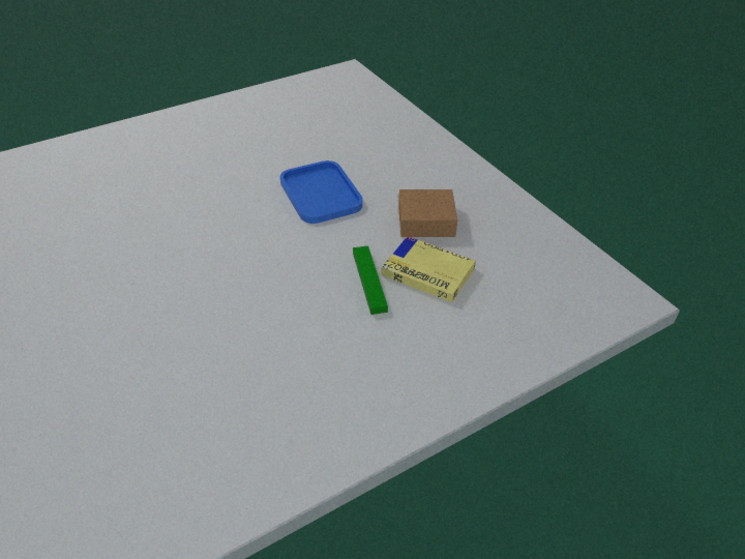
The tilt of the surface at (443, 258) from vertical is 90 deg.
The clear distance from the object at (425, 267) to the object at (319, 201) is 10.9 cm.
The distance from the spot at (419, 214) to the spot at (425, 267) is 10.2 cm.
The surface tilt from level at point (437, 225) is 87 deg.
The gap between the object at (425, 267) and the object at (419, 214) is 1.6 cm.
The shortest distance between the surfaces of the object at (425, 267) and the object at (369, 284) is 0.7 cm.
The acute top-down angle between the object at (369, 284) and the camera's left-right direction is 78 deg.
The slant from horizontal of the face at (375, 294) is 0 deg.
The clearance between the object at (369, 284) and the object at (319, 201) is 9.0 cm.
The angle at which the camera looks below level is 43 deg.
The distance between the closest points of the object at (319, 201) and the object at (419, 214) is 5.8 cm.
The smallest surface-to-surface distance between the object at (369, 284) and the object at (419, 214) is 6.1 cm.
